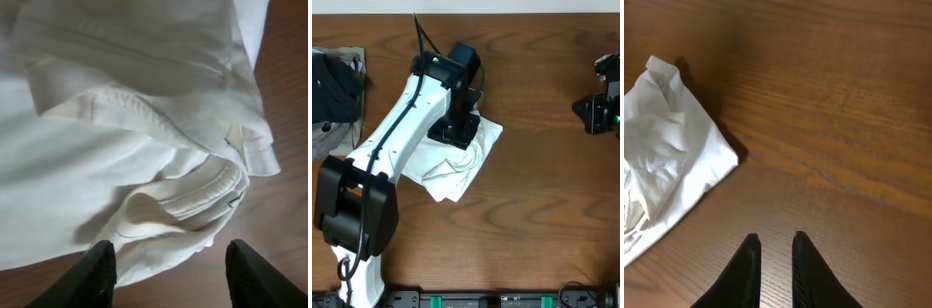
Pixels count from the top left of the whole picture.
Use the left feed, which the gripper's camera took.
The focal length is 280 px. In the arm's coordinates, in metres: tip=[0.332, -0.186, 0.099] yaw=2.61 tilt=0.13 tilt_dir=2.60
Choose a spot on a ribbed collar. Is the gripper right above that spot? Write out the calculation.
Ribbed collar: pixel (196, 194)
Where the gripper would land: (153, 162)
Error right in the picture ~ 0.023 m
Error up in the picture ~ -0.018 m
Picture right, in the arm's axes = (cos(yaw), sin(yaw)) = (cos(2.61), sin(2.61)) = (-0.862, 0.507)
Picture up, in the arm's axes = (-sin(yaw), cos(yaw)) = (-0.507, -0.862)
Move = error right * picture right + error up * picture up = 0.023 * (-0.862, 0.507) + (-0.018) * (-0.507, -0.862) = (-0.011, 0.027) m
New position = tip + move = (0.332, -0.186) + (-0.011, 0.027) = (0.321, -0.159) m
Distance to move = sqrt((-0.011)**2 + 0.027**2) = 0.029 m
Lined up (within 0.02 m)? 0.029 >= 0.02, so no
